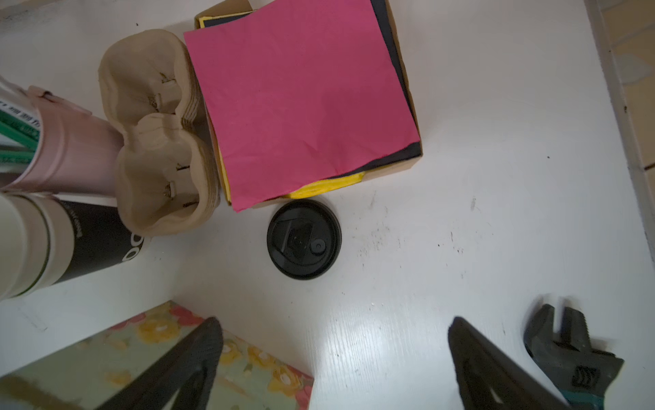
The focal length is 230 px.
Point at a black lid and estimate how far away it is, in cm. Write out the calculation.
Location: (303, 238)
Edges: (266, 239), (341, 239)
Span in pixels = 341 - 266 = 75 px
Actual span: about 8.5 cm
Distance from the camera = focal length * actual span / span in pixels = 230 * 8.5 / 75 = 26.1 cm
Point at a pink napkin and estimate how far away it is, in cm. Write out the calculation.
Location: (310, 113)
Edges: (212, 121), (390, 58)
Span in pixels = sqrt((390 - 212)^2 + (121 - 58)^2) = 189 px
Actual span: about 19.8 cm
Distance from the camera = focal length * actual span / span in pixels = 230 * 19.8 / 189 = 24.1 cm
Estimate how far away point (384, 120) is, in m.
0.23
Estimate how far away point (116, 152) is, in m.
0.26
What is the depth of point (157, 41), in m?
0.26
